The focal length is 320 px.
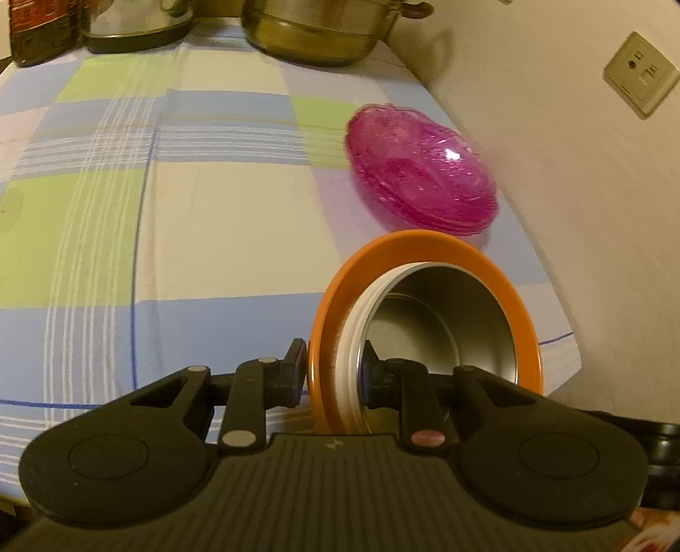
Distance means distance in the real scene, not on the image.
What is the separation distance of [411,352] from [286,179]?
0.681ft

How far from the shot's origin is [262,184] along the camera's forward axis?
11.57 inches

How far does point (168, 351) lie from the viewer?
7.70 inches

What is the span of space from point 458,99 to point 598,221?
1.104 ft

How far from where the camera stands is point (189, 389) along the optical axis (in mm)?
79

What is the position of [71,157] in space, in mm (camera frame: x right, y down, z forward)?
(-284, -124, 235)

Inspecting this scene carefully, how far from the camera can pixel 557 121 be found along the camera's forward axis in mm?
330

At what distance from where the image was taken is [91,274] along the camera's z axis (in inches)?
7.81

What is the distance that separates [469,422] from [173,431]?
0.242 ft

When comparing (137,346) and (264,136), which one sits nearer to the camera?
(137,346)

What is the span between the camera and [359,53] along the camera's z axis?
1.495 feet

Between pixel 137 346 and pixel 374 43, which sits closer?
pixel 137 346

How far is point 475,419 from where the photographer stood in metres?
0.072

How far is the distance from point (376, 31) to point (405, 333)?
1.658 ft

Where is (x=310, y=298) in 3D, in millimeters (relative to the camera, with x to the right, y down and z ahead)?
(-23, 17, 252)

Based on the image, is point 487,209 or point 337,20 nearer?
point 487,209

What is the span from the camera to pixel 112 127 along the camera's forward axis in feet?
0.887

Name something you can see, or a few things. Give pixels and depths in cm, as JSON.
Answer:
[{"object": "checked tablecloth", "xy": [169, 210], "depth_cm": 24.8}, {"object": "orange-rimmed steel bowl", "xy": [428, 306], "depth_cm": 19.5}]
